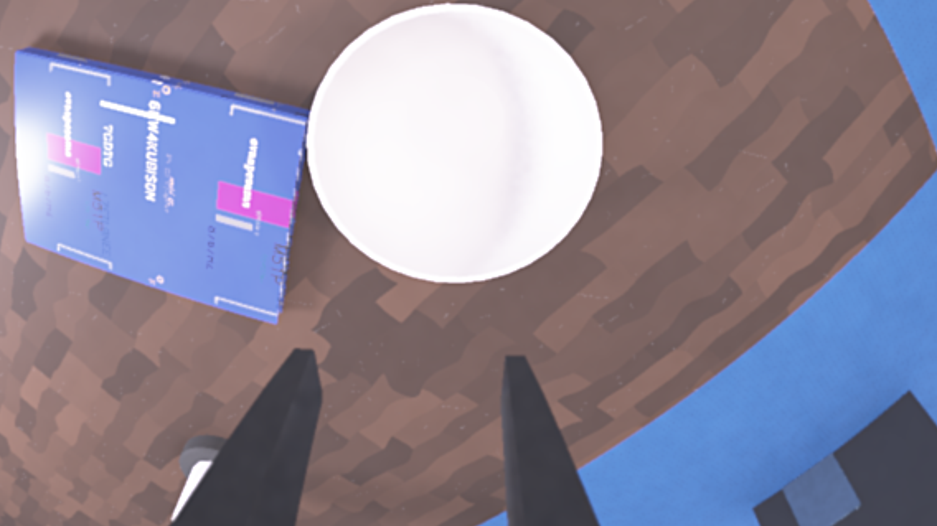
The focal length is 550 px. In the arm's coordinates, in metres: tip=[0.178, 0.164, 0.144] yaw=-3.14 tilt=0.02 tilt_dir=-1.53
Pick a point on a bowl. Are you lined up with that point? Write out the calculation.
Bowl: pixel (454, 142)
Spot straight below the gripper: (441, 116)
Gap right in the image: about 0.008 m
Gap up in the image: about -0.016 m
Image right, in the arm's axes = (cos(yaw), sin(yaw)) = (cos(-3.14), sin(-3.14)) = (-1.000, -0.002)
Image up, in the arm's axes = (-sin(yaw), cos(yaw)) = (0.002, -1.000)
Move = gap right * image right + gap up * image up = 0.008 * (-1.000, -0.002) + (-0.016) * (0.002, -1.000) = (-0.008, 0.016) m
New position = tip + move = (0.178, 0.164) + (-0.008, 0.016) = (0.170, 0.180) m
Length of the move = sqrt((-0.008)^2 + 0.016^2) = 0.018 m
Lined up (within 0.02 m)? 0.018 < 0.02, so yes
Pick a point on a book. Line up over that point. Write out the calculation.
Book: pixel (160, 178)
Spot straight below the gripper: (441, 116)
Gap right in the image: about -0.187 m
Gap up in the image: about -0.038 m
Image right, in the arm's axes = (cos(yaw), sin(yaw)) = (cos(-3.14), sin(-3.14)) = (-1.000, -0.002)
Image up, in the arm's axes = (-sin(yaw), cos(yaw)) = (0.002, -1.000)
Move = gap right * image right + gap up * image up = -0.187 * (-1.000, -0.002) + (-0.038) * (0.002, -1.000) = (0.187, 0.038) m
New position = tip + move = (0.178, 0.164) + (0.187, 0.038) = (0.365, 0.202) m
Length of the move = sqrt(0.187^2 + 0.038^2) = 0.191 m
Already lined up (within 0.02 m)? 0.191 >= 0.02, so no
